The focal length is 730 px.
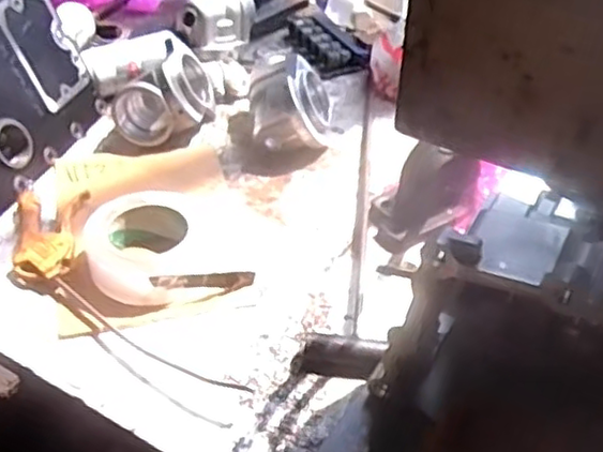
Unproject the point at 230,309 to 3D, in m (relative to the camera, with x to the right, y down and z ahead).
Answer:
(-0.067, 0.080, 0.695)

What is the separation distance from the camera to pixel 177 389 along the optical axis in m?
0.62

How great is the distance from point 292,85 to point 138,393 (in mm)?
396

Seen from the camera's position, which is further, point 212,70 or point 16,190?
point 212,70

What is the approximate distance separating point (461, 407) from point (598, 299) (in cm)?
15.0

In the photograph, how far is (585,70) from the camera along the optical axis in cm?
26.2

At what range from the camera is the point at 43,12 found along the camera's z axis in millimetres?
873

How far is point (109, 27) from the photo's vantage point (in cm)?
110.6

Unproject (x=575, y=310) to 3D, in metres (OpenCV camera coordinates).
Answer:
(0.152, 0.047, 0.395)

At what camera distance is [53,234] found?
2.426 ft

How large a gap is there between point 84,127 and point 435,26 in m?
0.70

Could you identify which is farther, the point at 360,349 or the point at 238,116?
the point at 238,116

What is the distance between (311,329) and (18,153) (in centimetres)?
39.7

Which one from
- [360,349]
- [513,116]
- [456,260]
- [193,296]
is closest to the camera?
[513,116]

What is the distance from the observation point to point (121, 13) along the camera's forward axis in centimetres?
118.3

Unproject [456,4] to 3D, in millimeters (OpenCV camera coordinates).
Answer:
(58, -81, 272)

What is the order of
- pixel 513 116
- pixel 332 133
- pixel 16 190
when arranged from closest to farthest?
pixel 513 116 < pixel 16 190 < pixel 332 133

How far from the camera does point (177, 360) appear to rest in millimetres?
642

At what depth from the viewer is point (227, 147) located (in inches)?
36.03

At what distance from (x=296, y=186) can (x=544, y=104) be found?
57.9cm

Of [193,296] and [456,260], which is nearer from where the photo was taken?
[456,260]

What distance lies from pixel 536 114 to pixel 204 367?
0.43m

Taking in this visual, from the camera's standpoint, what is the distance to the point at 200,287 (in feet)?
2.32
